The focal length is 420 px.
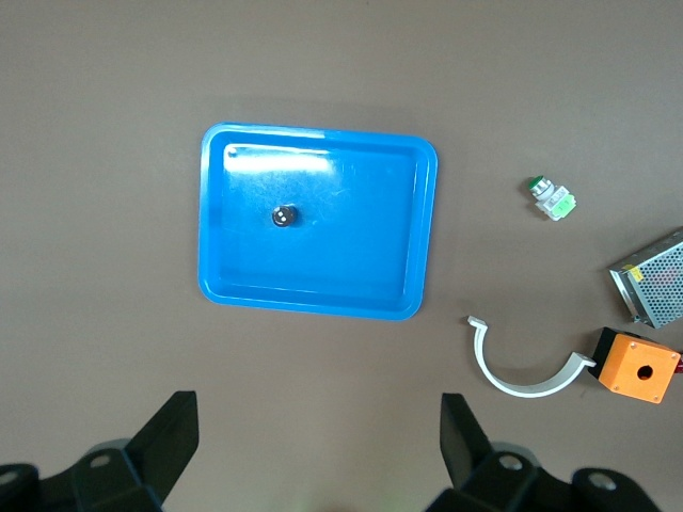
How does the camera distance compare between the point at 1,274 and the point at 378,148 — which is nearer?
the point at 378,148

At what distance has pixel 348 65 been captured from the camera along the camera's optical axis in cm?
58.3

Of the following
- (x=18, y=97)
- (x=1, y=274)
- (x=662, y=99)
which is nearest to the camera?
(x=662, y=99)

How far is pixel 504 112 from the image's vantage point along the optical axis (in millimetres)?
583

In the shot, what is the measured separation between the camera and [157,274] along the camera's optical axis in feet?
2.126

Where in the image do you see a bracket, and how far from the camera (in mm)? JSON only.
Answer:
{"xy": [524, 390], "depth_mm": 636}

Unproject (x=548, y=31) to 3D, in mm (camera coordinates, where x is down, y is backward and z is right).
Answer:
(-315, -562, 279)

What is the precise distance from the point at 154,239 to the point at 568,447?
0.738 meters

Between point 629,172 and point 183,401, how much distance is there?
0.668m

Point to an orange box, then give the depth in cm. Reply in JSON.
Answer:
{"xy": [639, 368], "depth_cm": 57.3}

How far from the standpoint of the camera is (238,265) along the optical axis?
63.7 cm

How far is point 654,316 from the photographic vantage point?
58.5 centimetres

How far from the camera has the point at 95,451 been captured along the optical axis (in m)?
0.107

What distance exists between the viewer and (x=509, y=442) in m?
0.666

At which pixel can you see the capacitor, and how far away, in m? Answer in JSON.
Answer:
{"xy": [283, 216], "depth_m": 0.580}

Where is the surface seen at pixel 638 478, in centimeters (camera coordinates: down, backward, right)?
(35.3, -66.6, 47.6)

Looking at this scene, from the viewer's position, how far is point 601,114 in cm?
57.7

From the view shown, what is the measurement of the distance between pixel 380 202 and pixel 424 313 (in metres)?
0.183

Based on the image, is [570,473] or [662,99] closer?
[662,99]

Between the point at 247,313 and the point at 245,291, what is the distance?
0.039 meters
